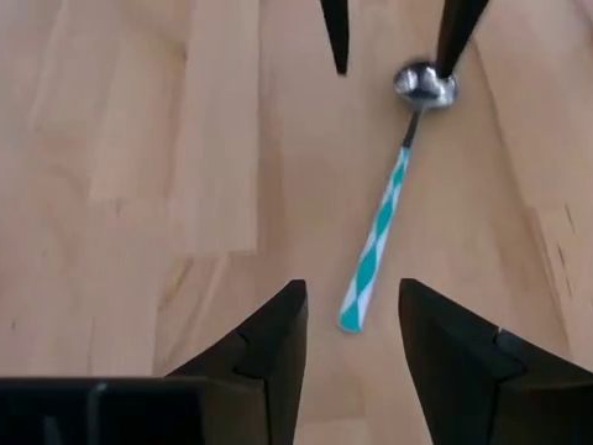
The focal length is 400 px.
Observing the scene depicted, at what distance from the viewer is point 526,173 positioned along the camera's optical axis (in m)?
0.206

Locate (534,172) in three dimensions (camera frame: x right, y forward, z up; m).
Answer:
(0.128, 0.206, 0.027)

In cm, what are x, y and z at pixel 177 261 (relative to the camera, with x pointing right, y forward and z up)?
(-5.8, 20.1, -1.9)

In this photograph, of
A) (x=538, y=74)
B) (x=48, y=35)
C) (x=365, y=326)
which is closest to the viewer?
(x=365, y=326)

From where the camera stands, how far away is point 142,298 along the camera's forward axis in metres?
0.195

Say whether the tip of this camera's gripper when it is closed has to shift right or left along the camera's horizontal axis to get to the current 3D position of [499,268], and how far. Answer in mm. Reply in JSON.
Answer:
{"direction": "right", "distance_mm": 80}

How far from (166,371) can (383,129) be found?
6.54 inches

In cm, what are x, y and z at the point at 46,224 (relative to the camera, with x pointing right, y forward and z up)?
(-13.0, 21.7, -0.1)

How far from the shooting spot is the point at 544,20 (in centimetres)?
25.1

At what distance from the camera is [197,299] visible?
19.2cm

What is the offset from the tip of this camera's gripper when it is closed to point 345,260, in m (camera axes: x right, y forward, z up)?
(0.006, 0.086, 0.001)

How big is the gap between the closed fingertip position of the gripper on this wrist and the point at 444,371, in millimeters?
35

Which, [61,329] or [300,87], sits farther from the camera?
[300,87]

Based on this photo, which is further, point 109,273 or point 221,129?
point 221,129

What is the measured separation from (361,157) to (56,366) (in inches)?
7.00

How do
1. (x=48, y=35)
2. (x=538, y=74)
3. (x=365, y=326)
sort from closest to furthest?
1. (x=365, y=326)
2. (x=538, y=74)
3. (x=48, y=35)

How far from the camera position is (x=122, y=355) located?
184mm

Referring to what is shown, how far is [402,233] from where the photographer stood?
0.198 metres

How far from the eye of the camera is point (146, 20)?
0.913ft

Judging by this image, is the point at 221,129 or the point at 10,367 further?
the point at 221,129

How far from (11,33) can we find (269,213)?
0.752ft

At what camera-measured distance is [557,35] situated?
0.245 m

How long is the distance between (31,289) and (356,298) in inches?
6.20

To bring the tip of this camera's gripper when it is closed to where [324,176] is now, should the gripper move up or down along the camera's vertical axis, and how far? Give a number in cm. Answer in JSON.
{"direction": "up", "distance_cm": 4.4}

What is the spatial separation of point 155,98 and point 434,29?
0.598 ft

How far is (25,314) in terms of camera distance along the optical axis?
0.645 ft

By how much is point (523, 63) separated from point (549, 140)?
0.189ft
